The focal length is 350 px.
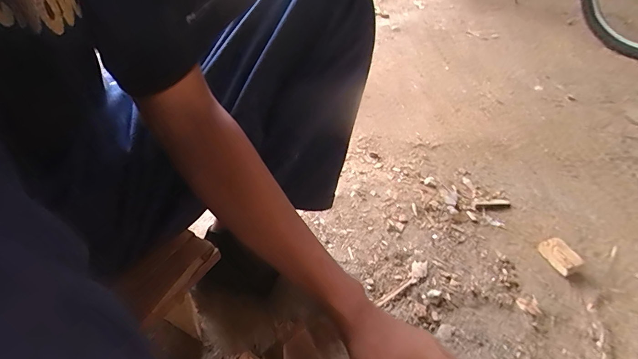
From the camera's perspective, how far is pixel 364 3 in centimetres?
36.3

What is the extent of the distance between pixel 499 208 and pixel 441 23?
1153 millimetres

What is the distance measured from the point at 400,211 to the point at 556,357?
34.4 cm

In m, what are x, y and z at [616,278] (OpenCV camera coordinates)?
(0.571, 0.190, 0.666)

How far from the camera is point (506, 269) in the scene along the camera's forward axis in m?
0.646

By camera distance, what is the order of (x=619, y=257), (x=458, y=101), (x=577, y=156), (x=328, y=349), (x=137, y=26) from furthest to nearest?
1. (x=458, y=101)
2. (x=577, y=156)
3. (x=619, y=257)
4. (x=328, y=349)
5. (x=137, y=26)

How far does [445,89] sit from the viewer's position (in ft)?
3.746

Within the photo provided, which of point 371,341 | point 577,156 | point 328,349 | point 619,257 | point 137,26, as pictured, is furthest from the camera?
point 577,156

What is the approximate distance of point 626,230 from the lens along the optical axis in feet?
2.411

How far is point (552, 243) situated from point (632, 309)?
0.162 m

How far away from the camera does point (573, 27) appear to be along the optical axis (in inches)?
60.80

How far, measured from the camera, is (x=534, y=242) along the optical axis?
69.7 centimetres

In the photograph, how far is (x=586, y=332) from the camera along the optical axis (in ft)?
1.916

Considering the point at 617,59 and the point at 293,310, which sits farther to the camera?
the point at 617,59

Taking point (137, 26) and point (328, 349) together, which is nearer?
point (137, 26)

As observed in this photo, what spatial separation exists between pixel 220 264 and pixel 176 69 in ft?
1.091

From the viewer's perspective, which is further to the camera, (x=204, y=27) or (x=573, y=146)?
(x=573, y=146)

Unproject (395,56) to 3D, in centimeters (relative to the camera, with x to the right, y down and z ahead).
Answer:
(28.6, -46.0, 130.0)

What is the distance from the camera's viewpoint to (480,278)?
628 millimetres

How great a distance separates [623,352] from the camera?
0.564m

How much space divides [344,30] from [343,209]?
41.2 cm

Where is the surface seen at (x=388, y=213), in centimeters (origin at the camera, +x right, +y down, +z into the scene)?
(14.3, 7.0, 71.9)

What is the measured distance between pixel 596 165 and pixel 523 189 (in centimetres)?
25.5
